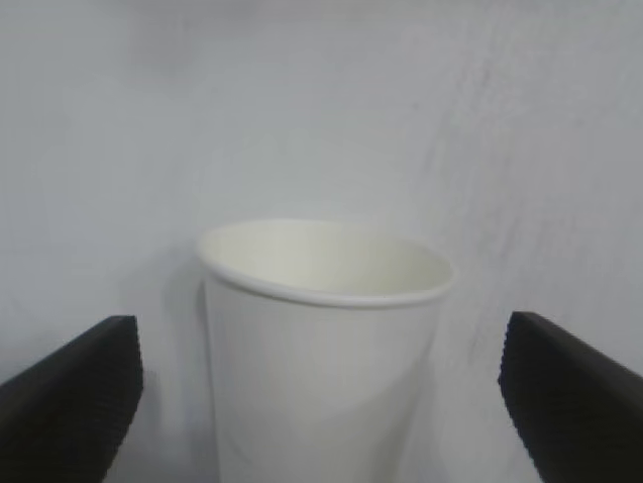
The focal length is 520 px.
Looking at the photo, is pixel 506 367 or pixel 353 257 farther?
pixel 353 257

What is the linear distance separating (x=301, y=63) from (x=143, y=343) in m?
0.126

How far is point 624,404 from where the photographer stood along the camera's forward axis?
0.267 ft

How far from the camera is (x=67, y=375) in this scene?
0.303ft

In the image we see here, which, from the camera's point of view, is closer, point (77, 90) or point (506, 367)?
point (506, 367)

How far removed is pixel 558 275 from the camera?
194 mm

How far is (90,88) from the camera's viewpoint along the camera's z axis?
200 millimetres

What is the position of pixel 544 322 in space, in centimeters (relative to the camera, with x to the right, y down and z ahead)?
(4.8, 1.8, 11.3)

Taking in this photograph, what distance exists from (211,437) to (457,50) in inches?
6.93

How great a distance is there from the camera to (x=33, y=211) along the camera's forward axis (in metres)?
0.209

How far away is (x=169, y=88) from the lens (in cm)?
19.7

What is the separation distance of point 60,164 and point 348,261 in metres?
0.119

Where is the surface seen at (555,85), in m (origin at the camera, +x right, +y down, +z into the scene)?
(0.082, -0.055, 0.183)

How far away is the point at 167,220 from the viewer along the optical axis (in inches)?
8.06

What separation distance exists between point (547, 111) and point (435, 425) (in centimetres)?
12.4

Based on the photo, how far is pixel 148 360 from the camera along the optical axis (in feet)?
0.698
